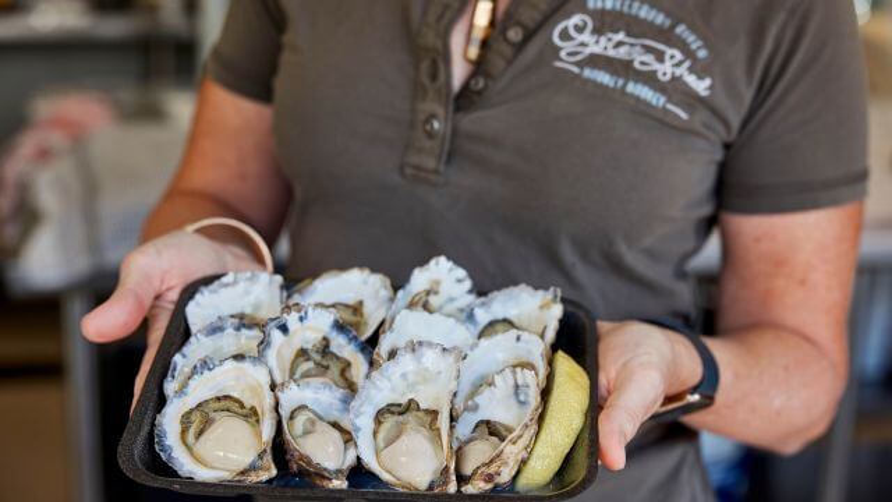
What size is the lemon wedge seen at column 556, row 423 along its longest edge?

The span of the lemon wedge seen at column 556, row 423 along its longest direction is 69 millimeters.

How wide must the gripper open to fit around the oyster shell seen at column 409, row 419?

The oyster shell seen at column 409, row 419 is approximately 51 millimeters in width.

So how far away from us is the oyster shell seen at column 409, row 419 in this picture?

The estimated depth of the oyster shell seen at column 409, row 419 from the camera is 932 millimeters.

